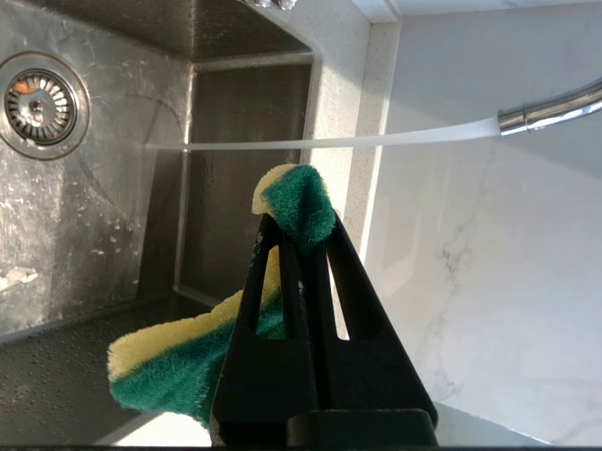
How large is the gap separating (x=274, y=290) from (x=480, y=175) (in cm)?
60.5

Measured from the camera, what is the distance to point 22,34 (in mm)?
412

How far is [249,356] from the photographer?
0.080m

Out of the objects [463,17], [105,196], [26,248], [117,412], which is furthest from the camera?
[463,17]

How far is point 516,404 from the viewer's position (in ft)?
2.143

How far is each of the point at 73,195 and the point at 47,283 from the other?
114mm

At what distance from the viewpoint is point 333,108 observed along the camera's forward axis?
61.7 centimetres

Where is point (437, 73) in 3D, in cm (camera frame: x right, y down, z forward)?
(20.9, -23.6, 66.1)

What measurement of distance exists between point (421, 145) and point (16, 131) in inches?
22.25

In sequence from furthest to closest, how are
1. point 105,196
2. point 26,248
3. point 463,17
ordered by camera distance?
point 463,17
point 105,196
point 26,248

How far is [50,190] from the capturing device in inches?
18.44

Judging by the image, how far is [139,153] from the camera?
580mm

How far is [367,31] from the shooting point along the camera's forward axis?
2.262 feet

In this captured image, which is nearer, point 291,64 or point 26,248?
point 26,248

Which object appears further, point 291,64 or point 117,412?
point 291,64

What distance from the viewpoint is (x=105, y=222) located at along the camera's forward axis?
0.543 metres

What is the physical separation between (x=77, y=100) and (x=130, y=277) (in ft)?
0.833

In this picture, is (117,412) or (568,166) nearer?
(117,412)

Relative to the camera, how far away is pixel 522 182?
2.054 feet

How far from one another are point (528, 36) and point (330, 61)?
0.279 metres

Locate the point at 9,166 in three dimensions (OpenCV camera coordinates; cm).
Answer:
(-31.9, -6.4, 42.1)

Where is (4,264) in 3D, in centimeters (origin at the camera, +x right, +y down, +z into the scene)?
(-33.2, 4.3, 42.8)

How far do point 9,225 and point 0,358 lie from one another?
14.4cm
